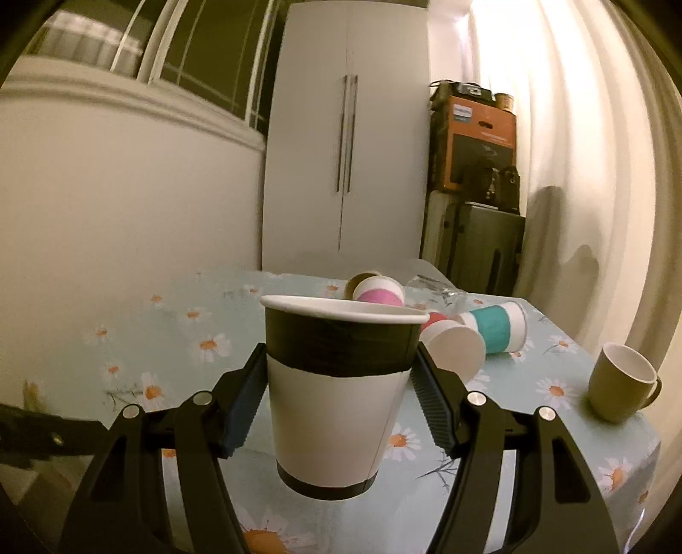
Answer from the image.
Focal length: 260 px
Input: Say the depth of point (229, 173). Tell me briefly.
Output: Roughly 1164 mm from the viewpoint.
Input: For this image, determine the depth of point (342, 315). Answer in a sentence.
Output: The camera is 79 mm from point (342, 315).
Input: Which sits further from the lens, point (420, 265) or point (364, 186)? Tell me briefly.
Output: point (364, 186)
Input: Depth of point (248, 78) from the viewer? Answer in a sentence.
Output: The depth is 1086 mm.
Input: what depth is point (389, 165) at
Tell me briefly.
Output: Looks like 1436 mm.
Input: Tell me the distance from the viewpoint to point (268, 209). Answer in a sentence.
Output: It's 1592 mm away.
